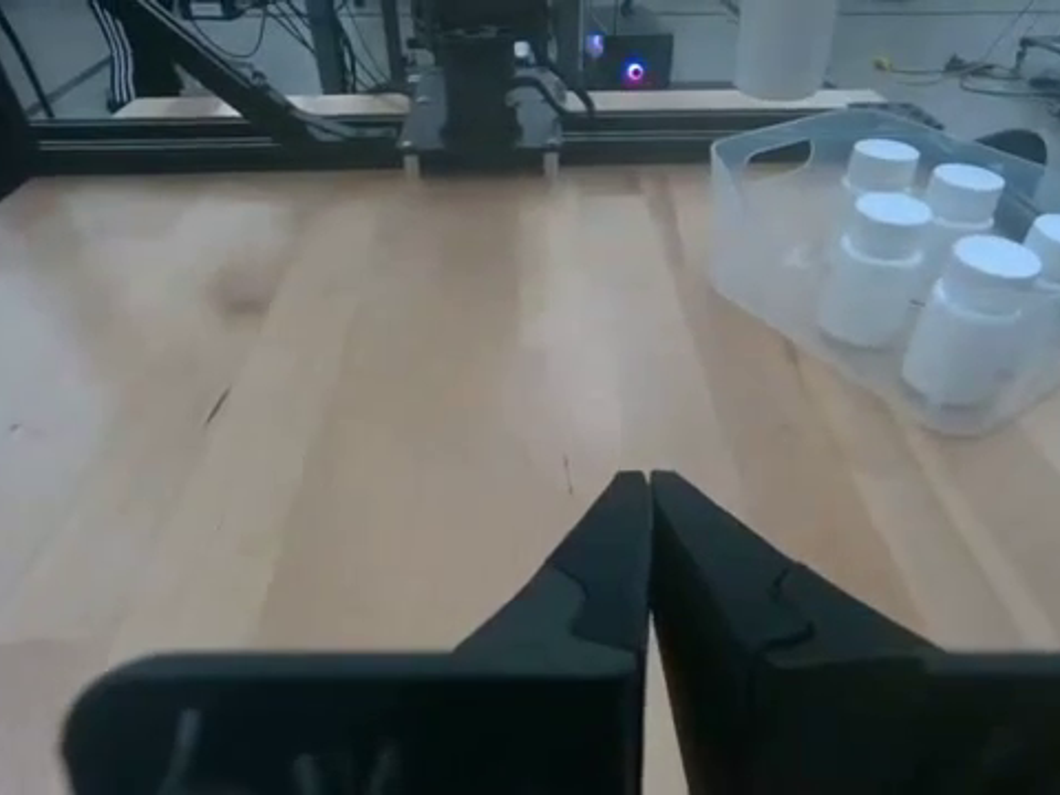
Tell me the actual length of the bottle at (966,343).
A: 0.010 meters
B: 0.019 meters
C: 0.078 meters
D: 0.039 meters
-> C
